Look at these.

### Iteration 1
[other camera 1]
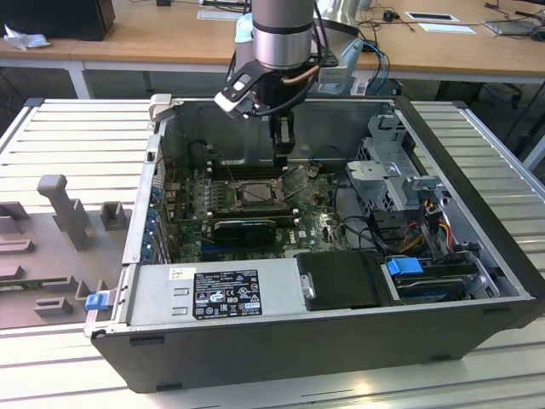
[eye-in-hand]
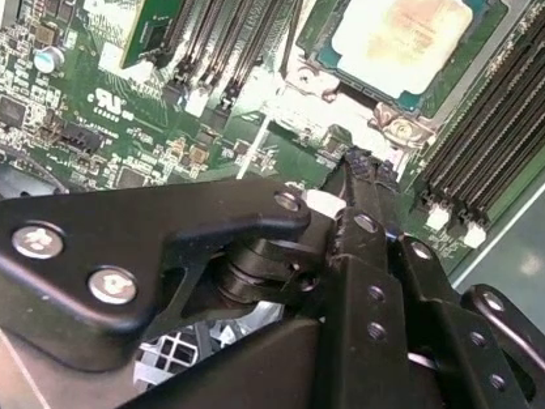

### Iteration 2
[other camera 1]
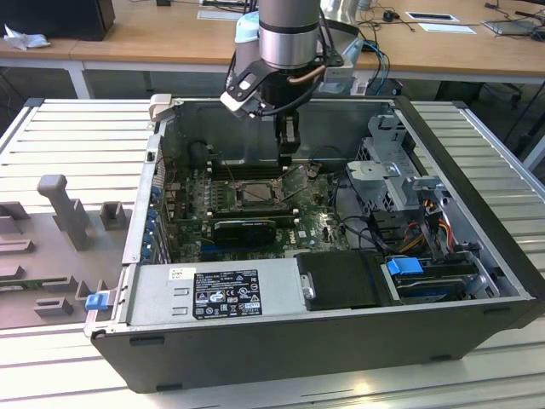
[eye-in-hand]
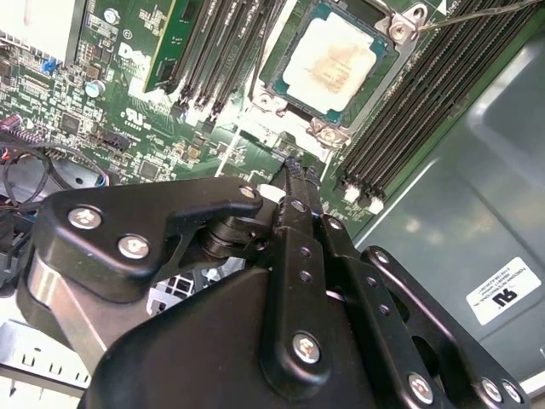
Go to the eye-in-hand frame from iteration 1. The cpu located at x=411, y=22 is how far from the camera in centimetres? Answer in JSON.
{"answer_cm": 19.2}
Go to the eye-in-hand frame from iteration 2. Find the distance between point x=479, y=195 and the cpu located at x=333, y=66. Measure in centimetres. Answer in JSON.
{"answer_cm": 10.5}
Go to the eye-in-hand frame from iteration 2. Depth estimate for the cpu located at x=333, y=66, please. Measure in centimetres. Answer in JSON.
{"answer_cm": 19.2}
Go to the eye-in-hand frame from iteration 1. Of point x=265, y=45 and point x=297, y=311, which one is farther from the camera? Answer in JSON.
{"answer": "point x=265, y=45"}
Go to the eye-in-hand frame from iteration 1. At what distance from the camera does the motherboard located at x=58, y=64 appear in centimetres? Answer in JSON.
{"answer_cm": 22.4}
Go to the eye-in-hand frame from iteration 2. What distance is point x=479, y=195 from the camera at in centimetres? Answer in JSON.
{"answer_cm": 17.6}
